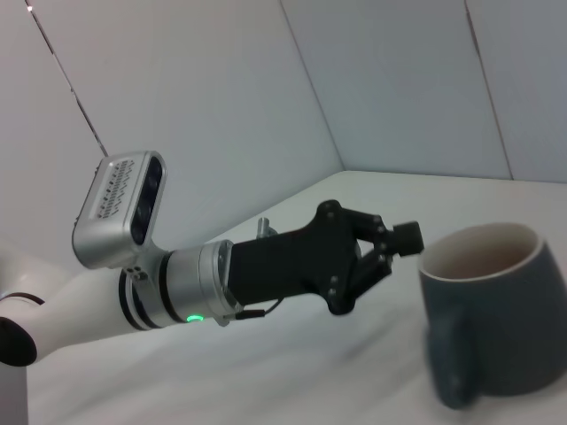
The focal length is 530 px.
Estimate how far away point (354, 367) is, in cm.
42.8
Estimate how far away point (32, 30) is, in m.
0.773
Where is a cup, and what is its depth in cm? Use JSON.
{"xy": [496, 328], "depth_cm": 32.3}
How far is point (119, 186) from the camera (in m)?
0.390
